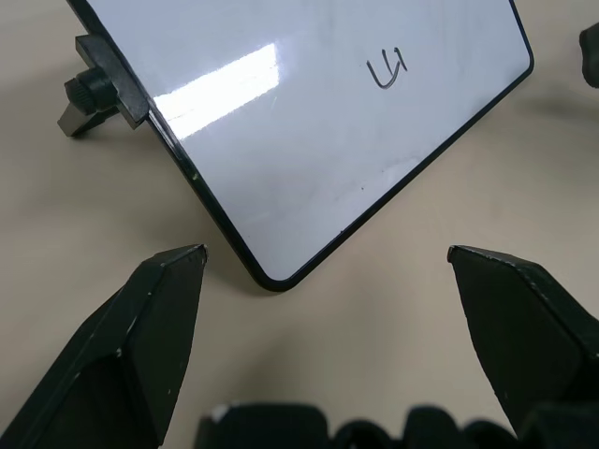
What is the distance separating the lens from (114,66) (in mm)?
102

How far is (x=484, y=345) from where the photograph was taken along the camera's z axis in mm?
86

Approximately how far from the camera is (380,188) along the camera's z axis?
157 millimetres

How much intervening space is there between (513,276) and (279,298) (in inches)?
3.32

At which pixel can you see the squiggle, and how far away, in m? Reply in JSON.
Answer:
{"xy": [386, 68], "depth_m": 0.164}

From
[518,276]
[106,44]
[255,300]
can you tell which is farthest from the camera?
[255,300]

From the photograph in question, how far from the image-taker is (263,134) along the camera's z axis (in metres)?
0.129

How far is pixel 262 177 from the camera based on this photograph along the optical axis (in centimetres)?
12.7

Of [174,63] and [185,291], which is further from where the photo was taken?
[174,63]

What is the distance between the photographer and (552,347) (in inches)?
2.53

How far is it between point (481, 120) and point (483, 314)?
0.541 ft

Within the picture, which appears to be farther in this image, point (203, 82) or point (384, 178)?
point (384, 178)

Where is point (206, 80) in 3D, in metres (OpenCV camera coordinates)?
(-0.030, -0.047, 0.119)

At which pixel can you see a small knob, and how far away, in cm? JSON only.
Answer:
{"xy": [89, 93], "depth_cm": 9.8}

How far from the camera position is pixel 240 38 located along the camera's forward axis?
127mm

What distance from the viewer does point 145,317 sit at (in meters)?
0.064

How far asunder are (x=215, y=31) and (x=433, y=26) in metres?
0.118

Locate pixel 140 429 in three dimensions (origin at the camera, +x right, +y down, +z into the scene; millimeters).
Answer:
(-28, 37, 65)

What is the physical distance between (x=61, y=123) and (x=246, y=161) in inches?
3.65
